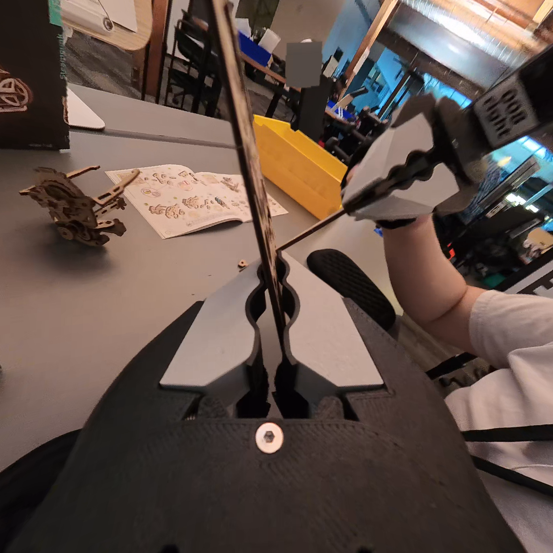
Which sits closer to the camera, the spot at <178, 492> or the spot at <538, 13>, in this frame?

the spot at <178, 492>

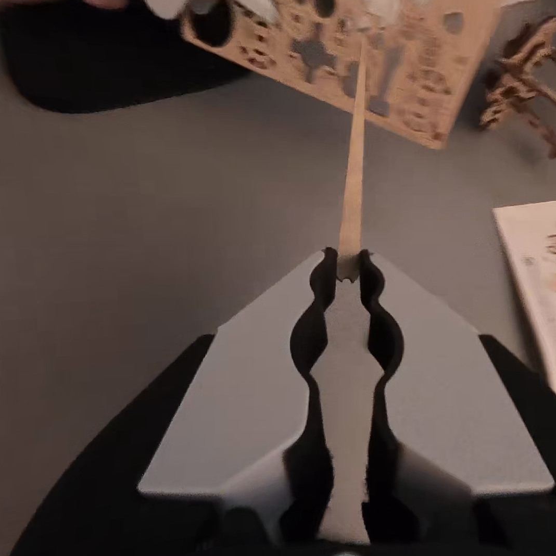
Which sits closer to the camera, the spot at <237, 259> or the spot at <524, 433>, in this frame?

the spot at <524, 433>

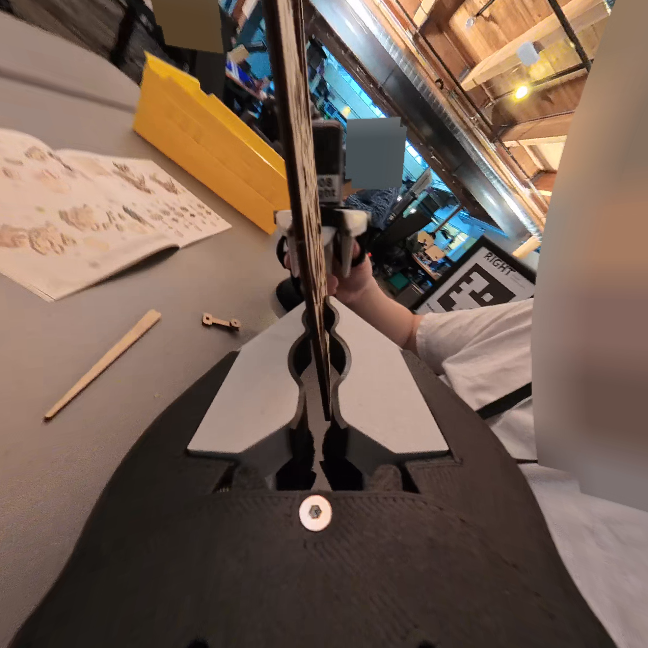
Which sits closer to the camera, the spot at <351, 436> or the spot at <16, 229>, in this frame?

the spot at <351, 436>

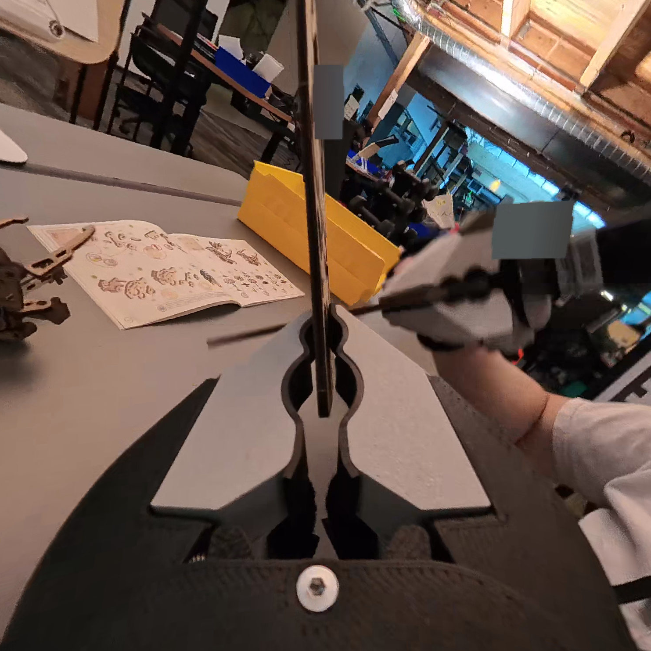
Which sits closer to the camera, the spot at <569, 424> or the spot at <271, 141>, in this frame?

the spot at <569, 424>

